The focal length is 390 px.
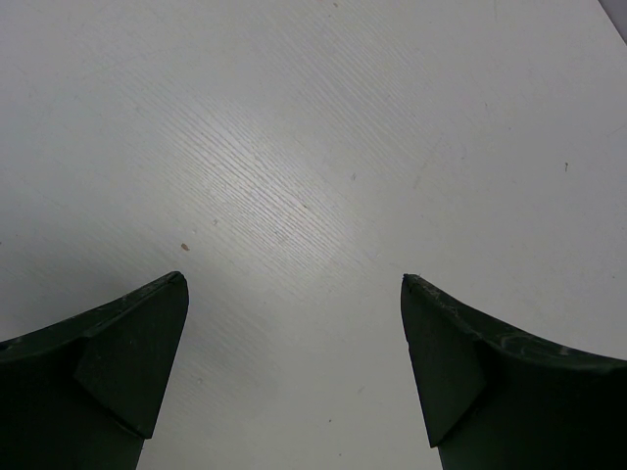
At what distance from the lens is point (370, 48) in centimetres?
33.4

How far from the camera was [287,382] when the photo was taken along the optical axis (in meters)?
0.322

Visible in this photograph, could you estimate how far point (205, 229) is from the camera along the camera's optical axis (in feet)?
0.969

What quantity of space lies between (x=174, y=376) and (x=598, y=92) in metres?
0.522

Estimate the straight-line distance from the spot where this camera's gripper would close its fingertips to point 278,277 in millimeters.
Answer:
168

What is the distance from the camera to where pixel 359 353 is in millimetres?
343

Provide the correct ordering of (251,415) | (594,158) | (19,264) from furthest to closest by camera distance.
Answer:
1. (594,158)
2. (251,415)
3. (19,264)

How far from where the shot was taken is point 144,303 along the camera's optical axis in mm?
109

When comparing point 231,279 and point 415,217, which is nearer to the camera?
point 231,279

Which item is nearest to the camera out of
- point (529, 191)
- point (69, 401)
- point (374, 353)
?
point (69, 401)

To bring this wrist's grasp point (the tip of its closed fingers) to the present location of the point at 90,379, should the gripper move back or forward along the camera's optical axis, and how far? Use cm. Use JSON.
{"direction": "back", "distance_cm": 6.7}

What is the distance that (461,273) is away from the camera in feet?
1.234

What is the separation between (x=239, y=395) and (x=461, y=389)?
0.827ft

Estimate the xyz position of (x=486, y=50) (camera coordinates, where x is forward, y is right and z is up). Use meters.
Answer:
(0.374, 0.177, 0.185)

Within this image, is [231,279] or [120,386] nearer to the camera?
[120,386]

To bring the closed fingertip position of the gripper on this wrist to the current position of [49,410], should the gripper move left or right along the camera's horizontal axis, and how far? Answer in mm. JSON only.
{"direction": "left", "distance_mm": 41}

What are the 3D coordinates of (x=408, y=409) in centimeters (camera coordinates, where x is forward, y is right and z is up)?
(36.2, 9.7, -16.2)

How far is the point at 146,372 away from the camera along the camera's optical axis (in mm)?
111

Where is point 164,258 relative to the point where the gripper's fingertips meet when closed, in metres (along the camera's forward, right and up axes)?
(0.137, -0.101, 0.002)

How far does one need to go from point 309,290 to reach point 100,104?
21.0 centimetres

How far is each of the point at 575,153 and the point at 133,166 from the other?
0.447 metres

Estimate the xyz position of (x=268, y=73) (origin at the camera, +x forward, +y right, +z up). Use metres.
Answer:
(0.306, -0.030, 0.132)

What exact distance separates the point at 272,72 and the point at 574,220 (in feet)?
1.191

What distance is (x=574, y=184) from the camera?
420 millimetres

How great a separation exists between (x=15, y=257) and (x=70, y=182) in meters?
0.061

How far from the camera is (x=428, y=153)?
35.7 centimetres

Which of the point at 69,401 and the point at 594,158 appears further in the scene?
the point at 594,158
